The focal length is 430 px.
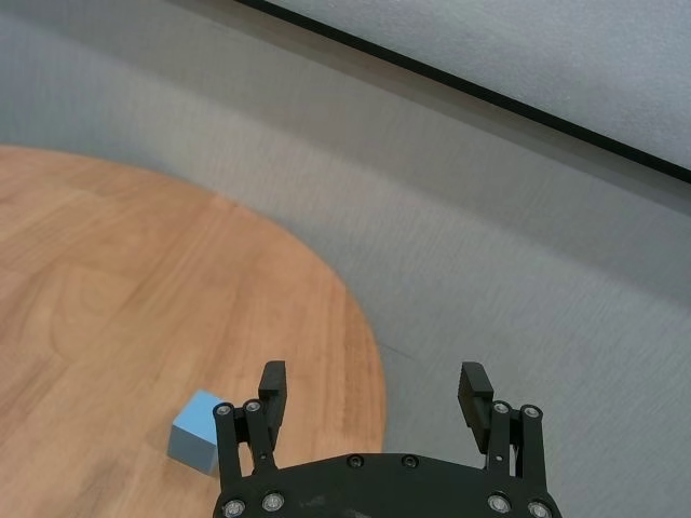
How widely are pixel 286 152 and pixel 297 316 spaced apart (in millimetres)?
236

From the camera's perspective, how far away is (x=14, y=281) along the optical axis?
1.105 feet

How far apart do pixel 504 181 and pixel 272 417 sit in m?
0.432

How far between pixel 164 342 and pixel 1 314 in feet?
0.371

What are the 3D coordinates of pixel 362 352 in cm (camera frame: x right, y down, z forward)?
(1.6, 8.6, 40.6)

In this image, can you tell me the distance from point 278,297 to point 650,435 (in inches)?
21.12

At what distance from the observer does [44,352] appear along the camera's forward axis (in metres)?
0.291

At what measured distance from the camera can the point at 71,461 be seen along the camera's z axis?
238 mm

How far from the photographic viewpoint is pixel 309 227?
22.92 inches

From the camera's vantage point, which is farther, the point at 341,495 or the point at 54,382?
the point at 54,382

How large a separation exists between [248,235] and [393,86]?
0.245 metres

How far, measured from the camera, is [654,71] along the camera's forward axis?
40.4 cm

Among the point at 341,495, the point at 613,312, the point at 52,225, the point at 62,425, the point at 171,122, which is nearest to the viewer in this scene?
the point at 341,495

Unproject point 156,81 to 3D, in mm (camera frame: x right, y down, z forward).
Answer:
(-250, -238, 557)

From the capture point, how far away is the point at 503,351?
578 millimetres

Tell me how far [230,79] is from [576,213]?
445mm

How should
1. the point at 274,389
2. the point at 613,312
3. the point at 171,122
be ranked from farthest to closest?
the point at 171,122, the point at 613,312, the point at 274,389

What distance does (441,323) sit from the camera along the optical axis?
58.7 centimetres

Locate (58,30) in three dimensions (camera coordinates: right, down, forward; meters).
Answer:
(-0.382, -0.308, 0.563)

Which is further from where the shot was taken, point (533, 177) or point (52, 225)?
point (533, 177)

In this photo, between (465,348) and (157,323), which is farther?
(465,348)

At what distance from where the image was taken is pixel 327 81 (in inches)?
19.73

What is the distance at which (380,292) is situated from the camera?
1.946ft
